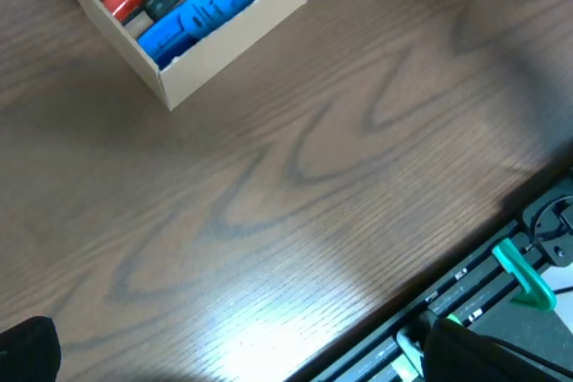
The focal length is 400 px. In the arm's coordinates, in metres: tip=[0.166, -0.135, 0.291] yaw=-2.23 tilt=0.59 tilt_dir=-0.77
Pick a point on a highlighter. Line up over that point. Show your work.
Highlighter: at (208, 9)
Where the gripper would land: (215, 271)
Gap right in the picture ≈ -0.010 m
Gap up in the picture ≈ 0.256 m
Picture right, in the arm's axes = (cos(yaw), sin(yaw)) = (cos(-2.23), sin(-2.23)) = (-0.612, -0.790)
Picture up, in the arm's axes = (-sin(yaw), cos(yaw)) = (0.790, -0.612)
Move = gap right × picture right + gap up × picture up = -0.010 × (-0.612, -0.790) + 0.256 × (0.790, -0.612) = (0.208, -0.149) m
New position = tip + move = (0.166, -0.135) + (0.208, -0.149) = (0.374, -0.284) m
Distance to move = √(0.208² + (-0.149)²) = 0.256 m
Lined up before moving (within 0.02 m)? 0.256 ≥ 0.02, so no
